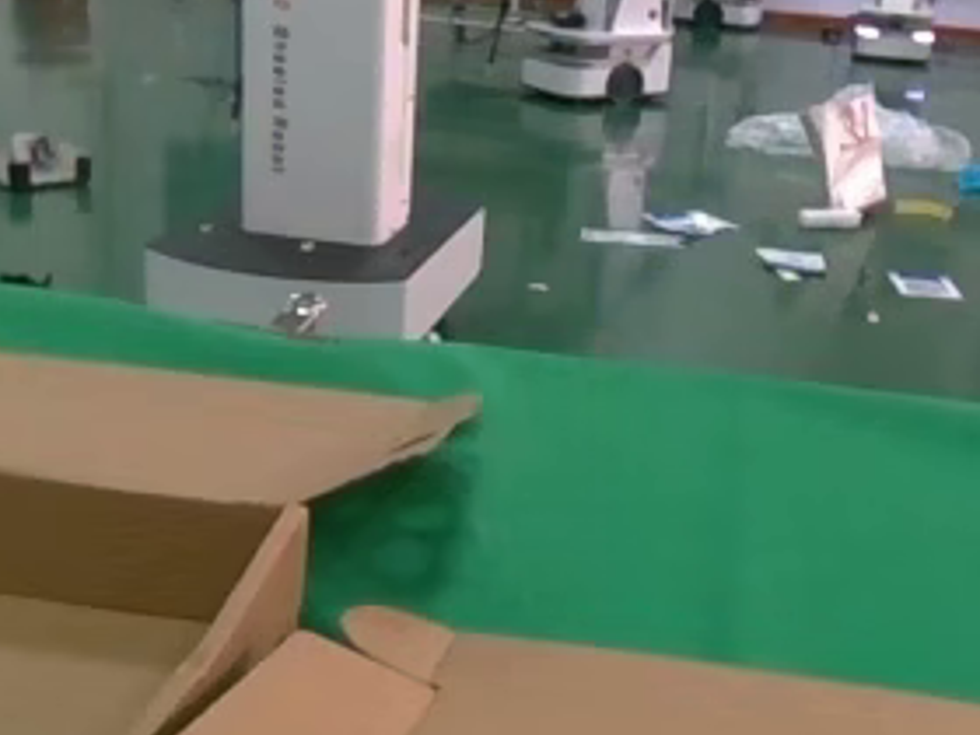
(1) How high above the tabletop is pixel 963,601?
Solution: About 0.0 in
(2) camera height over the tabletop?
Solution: About 11.4 in
